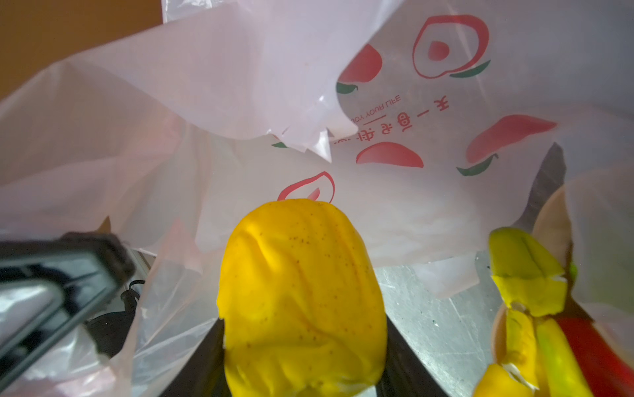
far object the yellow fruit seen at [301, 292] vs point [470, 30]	Point [470, 30].
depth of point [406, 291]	22.4 centimeters.
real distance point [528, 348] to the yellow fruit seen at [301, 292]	12.8 centimeters.
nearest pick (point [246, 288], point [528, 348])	Point [246, 288].
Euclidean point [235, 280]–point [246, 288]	0.6 centimeters.
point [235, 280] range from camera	7.5 centimeters.
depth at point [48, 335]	6.4 centimeters.
